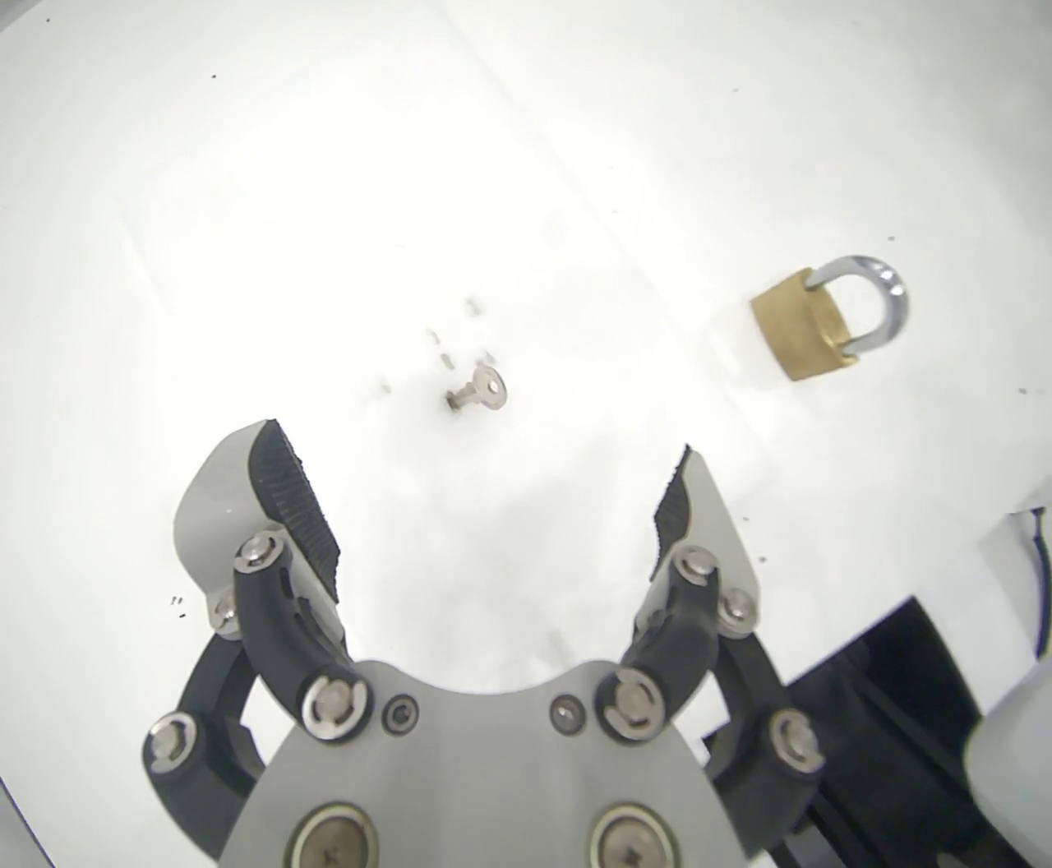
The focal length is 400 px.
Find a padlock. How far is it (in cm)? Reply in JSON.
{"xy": [809, 339], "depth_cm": 16.1}
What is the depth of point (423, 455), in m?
0.184
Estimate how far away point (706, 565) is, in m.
0.085
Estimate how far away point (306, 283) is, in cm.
18.9
